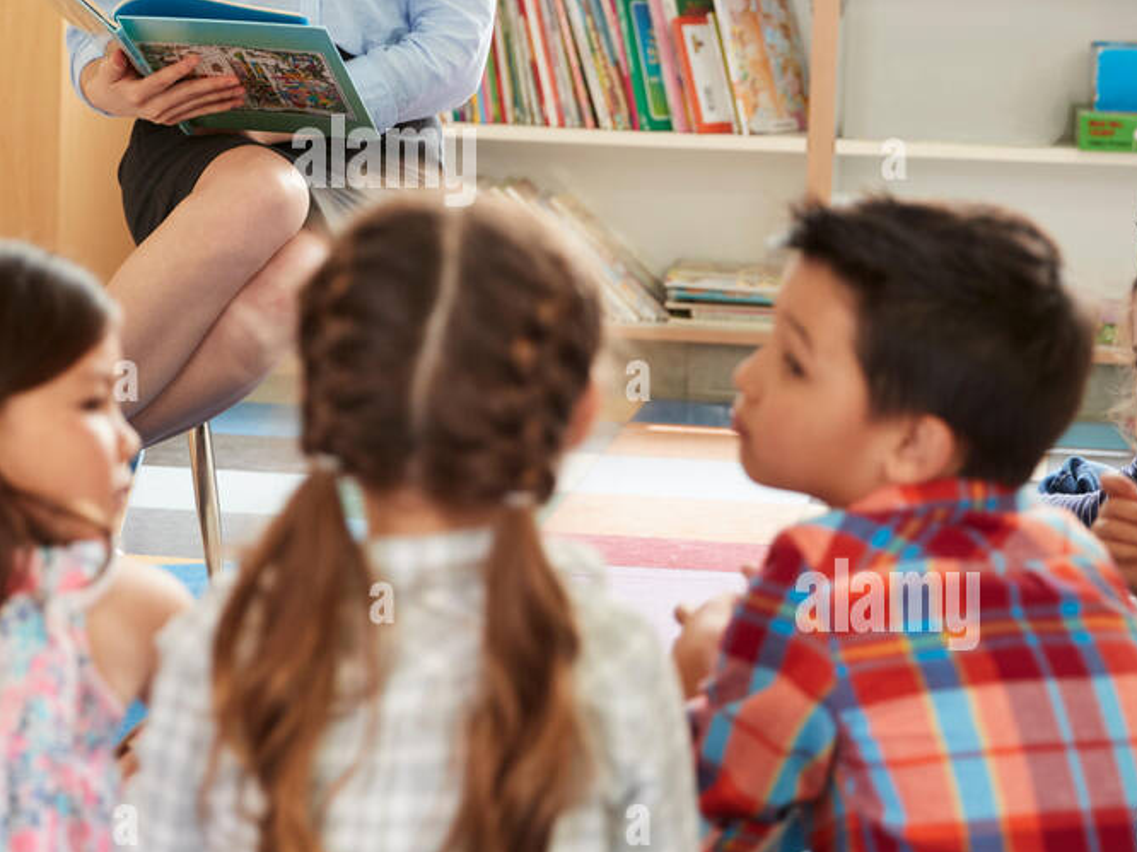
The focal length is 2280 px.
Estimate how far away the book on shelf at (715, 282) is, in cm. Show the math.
Edges: (662, 283), (781, 283)
True size ~ 20.1 cm
Apparent size = 781 - 662 = 119 px
Distance from the camera = focal length * true size / apparent size = 2280 * 20.1 / 119 = 385.1 cm
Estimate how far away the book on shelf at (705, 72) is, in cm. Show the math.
Edges: (693, 13), (717, 133)
True size ~ 20.4 cm
Apparent size = sqrt((717 - 693)**2 + (133 - 13)**2) = 122 px
Distance from the camera = focal length * true size / apparent size = 2280 * 20.4 / 122 = 381.2 cm
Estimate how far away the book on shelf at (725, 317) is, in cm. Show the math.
Edges: (670, 317), (771, 321)
True size ~ 16.9 cm
Apparent size = sqrt((771 - 670)**2 + (321 - 317)**2) = 101 px
Distance from the camera = focal length * true size / apparent size = 2280 * 16.9 / 101 = 381.5 cm
